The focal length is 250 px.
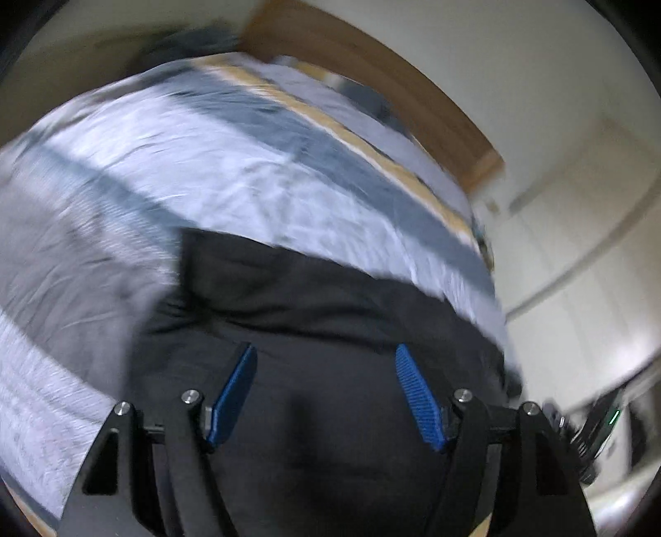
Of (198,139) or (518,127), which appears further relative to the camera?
(518,127)

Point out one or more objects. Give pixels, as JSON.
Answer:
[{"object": "large black padded garment", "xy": [331, 314]}]

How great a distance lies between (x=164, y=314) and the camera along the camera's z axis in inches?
8.91

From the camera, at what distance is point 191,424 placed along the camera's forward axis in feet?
0.182

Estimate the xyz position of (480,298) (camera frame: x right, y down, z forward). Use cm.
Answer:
(56.8, 8.2, 82.2)

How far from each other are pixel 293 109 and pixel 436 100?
95.6 centimetres

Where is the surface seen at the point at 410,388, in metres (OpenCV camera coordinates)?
(0.034, 0.046, 0.093)

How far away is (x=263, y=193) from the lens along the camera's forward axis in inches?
16.94

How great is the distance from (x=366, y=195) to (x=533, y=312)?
147.8 centimetres

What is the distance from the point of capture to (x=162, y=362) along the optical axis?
0.198m

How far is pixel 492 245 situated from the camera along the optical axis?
1.796 metres

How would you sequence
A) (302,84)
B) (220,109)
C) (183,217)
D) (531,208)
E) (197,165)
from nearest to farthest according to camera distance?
(183,217)
(197,165)
(220,109)
(302,84)
(531,208)

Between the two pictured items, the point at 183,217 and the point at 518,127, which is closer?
the point at 183,217

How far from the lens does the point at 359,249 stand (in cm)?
51.0

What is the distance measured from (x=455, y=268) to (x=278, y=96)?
899mm

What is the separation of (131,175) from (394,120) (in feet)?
4.527

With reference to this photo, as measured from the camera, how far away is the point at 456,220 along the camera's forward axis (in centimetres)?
117.4

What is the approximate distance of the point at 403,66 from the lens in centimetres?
100.9
